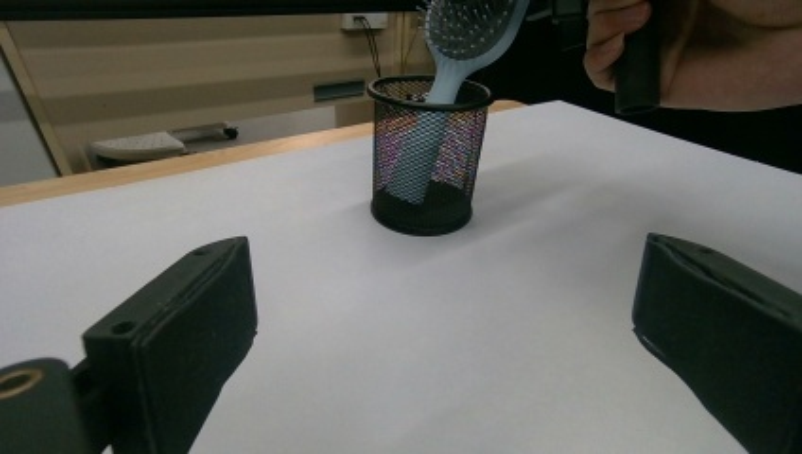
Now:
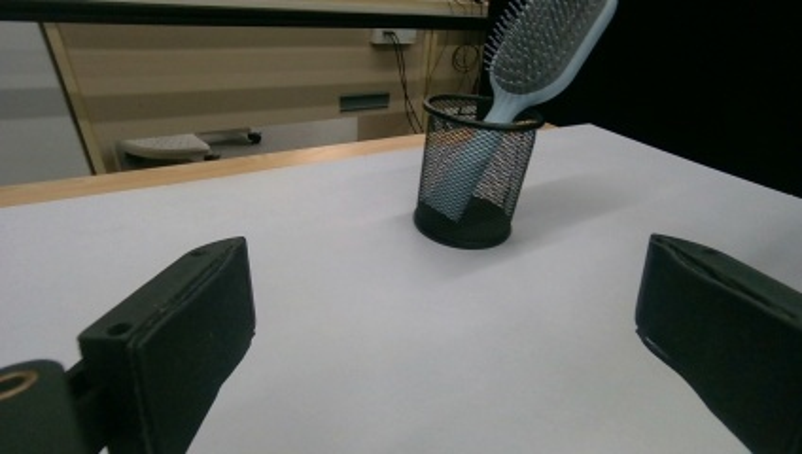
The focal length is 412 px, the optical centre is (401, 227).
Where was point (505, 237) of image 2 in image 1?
[465, 221]
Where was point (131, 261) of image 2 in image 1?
[68, 270]
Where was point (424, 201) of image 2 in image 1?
[381, 188]
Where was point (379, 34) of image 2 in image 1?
[349, 20]
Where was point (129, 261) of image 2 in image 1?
[66, 270]
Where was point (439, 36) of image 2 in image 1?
[411, 19]
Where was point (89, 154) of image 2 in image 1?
[54, 158]
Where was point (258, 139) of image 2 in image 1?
[234, 134]
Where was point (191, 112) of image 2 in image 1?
[160, 110]
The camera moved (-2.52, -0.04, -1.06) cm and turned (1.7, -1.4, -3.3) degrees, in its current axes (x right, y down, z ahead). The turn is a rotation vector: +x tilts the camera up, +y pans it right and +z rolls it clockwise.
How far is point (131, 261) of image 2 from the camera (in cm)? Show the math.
Same point in image 1: (68, 270)
Lens distortion: small
Corrected for the turn = (68, 270) rotated by (-1.7, 1.4, 3.3) degrees = (81, 263)
Disparity in x = 81 - 131 = -50 px
Pixels from centre = 81 - 401 = -320 px
Depth = (focal length * move right - pixels from centre * move ahead) / disparity = (412 * (-2.52) - (-320) * (-1.06)) / (-50) = (-1038.24 - 339.2) / (-50) = -1377.44 / (-50) = 27.5 cm
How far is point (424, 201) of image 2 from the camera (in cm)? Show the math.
Same point in image 1: (381, 188)
Lens distortion: small
Corrected for the turn = (381, 188) rotated by (-1.7, 1.4, 3.3) degrees = (393, 200)
Disparity in x = 393 - 424 = -31 px
Pixels from centre = 393 - 401 = -8 px
Depth = (focal length * move right - pixels from centre * move ahead) / disparity = (412 * (-2.52) - (-8) * (-1.06)) / (-31) = (-1038.24 - 8.48) / (-31) = -1046.72 / (-31) = 33.8 cm
